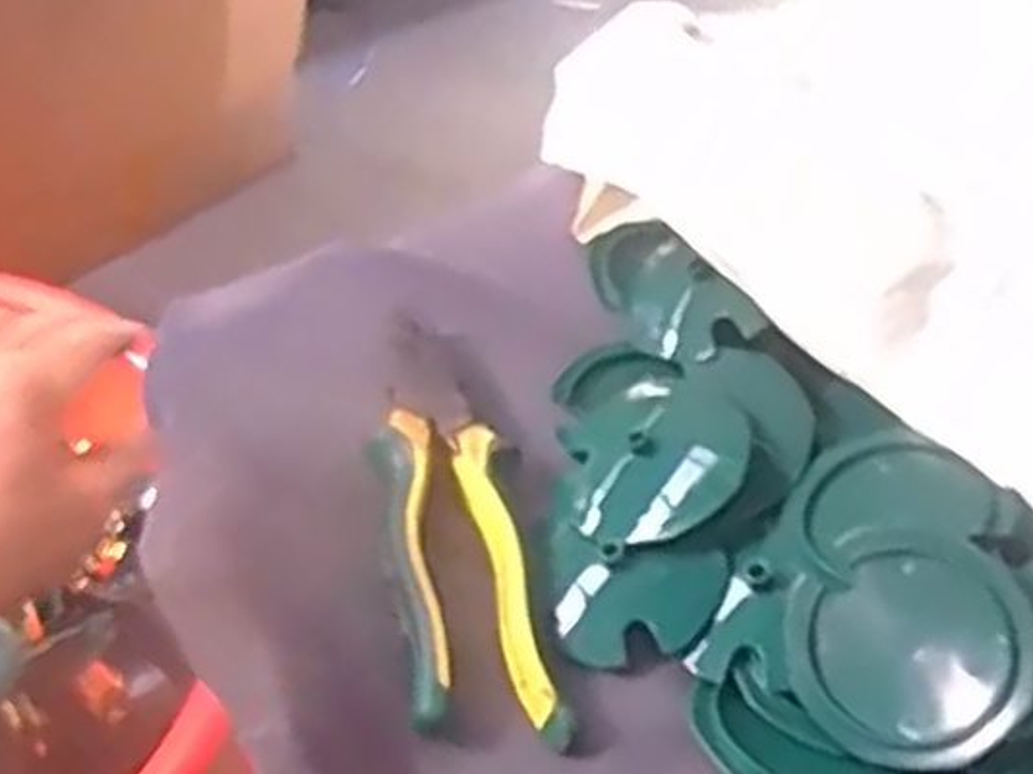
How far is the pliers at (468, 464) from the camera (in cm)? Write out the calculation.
Edge pixels: (441, 334), (549, 748)
Actual size parallel to the image plane ~ 16.7 cm
Apparent size = sqrt((549 - 441)**2 + (748 - 334)**2) = 428 px
Focal length ~ 1340 px
Distance from the camera = focal length * actual size / apparent size = 1340 * 16.7 / 428 = 52.3 cm
